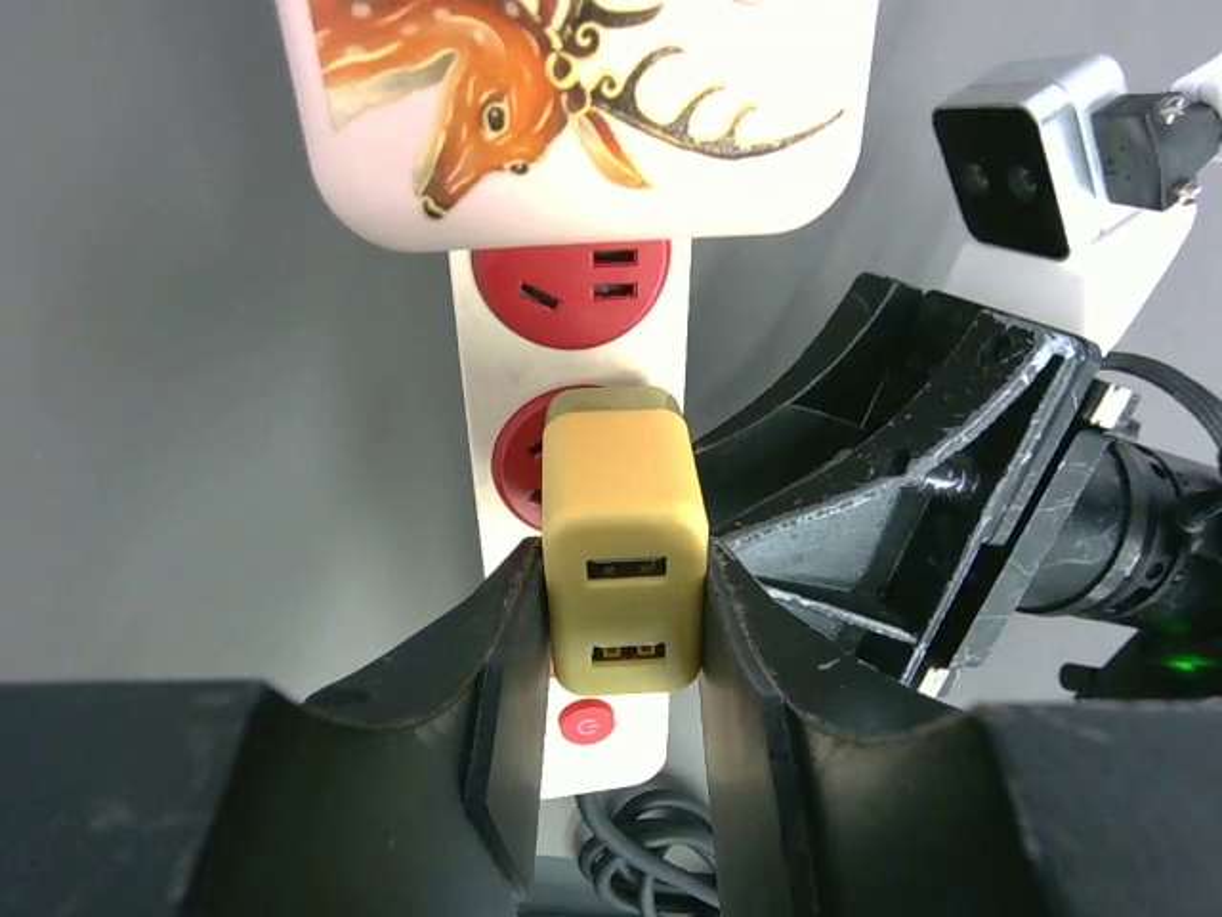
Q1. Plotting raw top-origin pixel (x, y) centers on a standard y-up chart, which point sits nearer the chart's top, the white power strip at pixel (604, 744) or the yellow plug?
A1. the white power strip

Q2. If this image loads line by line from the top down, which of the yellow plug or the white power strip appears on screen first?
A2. the yellow plug

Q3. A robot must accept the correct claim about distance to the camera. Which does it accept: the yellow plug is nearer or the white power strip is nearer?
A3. the yellow plug is nearer

